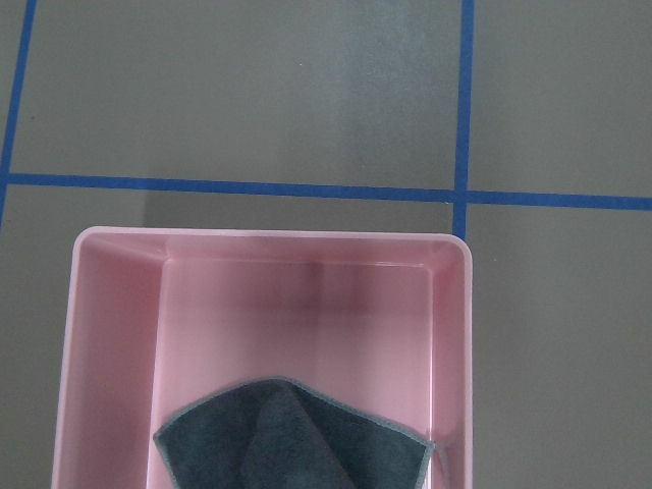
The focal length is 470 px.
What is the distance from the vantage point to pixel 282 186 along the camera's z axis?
39.7 cm

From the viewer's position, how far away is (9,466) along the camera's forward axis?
15.60 inches

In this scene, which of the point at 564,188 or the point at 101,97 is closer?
the point at 564,188

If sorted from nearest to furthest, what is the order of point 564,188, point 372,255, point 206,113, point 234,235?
point 234,235
point 372,255
point 564,188
point 206,113

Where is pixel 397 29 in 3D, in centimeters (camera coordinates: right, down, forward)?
(6.0, -18.3, 40.2)

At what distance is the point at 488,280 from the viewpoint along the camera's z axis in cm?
37.0

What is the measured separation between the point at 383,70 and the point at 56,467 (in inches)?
14.67

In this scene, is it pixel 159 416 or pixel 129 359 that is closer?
pixel 129 359

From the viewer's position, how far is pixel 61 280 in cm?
41.0

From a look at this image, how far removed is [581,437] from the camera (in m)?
0.348

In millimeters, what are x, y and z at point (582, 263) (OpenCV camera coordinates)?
(196, 16, 363)

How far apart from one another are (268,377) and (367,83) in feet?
0.846

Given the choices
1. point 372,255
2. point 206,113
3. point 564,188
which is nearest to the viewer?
point 372,255

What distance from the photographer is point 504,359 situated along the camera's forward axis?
361 millimetres

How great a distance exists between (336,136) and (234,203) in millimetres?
103

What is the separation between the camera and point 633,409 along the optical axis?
347mm

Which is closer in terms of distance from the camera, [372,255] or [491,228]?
[372,255]

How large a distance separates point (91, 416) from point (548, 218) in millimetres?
363

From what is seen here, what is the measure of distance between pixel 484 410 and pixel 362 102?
265mm

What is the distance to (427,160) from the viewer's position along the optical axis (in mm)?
385

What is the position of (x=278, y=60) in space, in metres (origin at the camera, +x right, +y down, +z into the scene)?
(-0.042, -0.159, 0.411)

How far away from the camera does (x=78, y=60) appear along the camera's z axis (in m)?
0.433

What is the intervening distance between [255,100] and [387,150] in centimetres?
12.3
